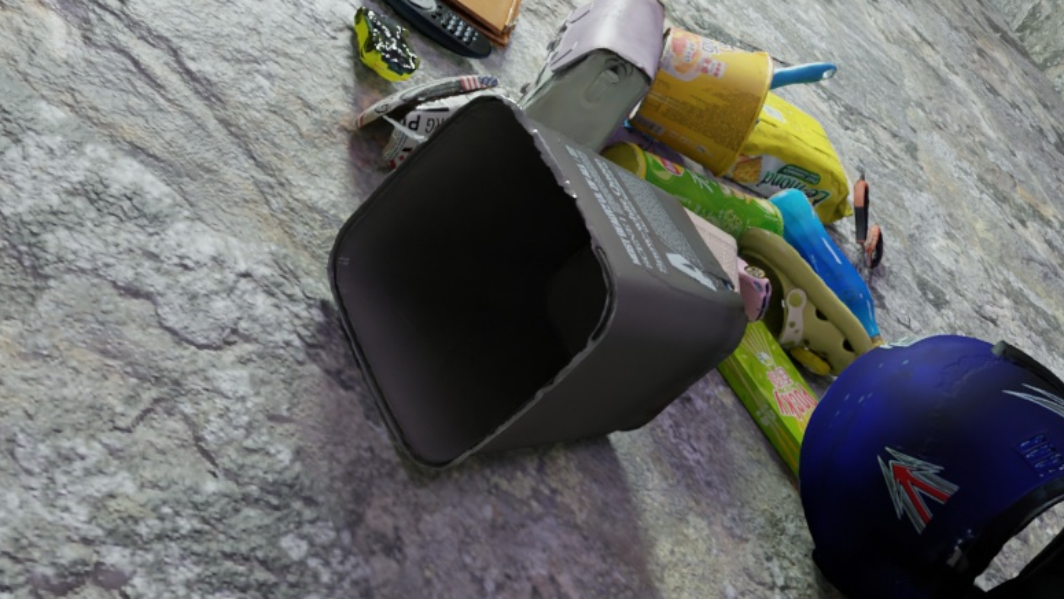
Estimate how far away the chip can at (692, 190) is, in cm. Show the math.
Edges: (602, 155), (782, 231)
Actual size across the line of sight ≈ 19.4 cm
Size in pixels = √((782 - 602)² + (231 - 155)²) = 195 px
Focal length ≈ 1260 px
Depth = focal length · actual size / size in pixels = 1260 · 19.4 / 195 = 125.4 cm
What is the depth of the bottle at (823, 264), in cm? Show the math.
Edges: (778, 193), (881, 340)
Actual size across the line of sight ≈ 19.6 cm
Size in pixels = √((881 - 778)² + (340 - 193)²) = 179 px
Depth = focal length · actual size / size in pixels = 1260 · 19.6 / 179 = 138.0 cm
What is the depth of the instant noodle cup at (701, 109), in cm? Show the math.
Edges: (764, 52), (715, 175)
Actual size across the line of sight ≈ 13.4 cm
Size in pixels = √((764 - 715)² + (175 - 52)²) = 132 px
Depth = focal length · actual size / size in pixels = 1260 · 13.4 / 132 = 127.9 cm
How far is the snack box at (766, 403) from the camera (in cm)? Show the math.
Edges: (719, 364), (798, 474)
Actual size across the line of sight ≈ 12.5 cm
Size in pixels = √((798 - 719)² + (474 - 364)²) = 135 px
Depth = focal length · actual size / size in pixels = 1260 · 12.5 / 135 = 116.7 cm
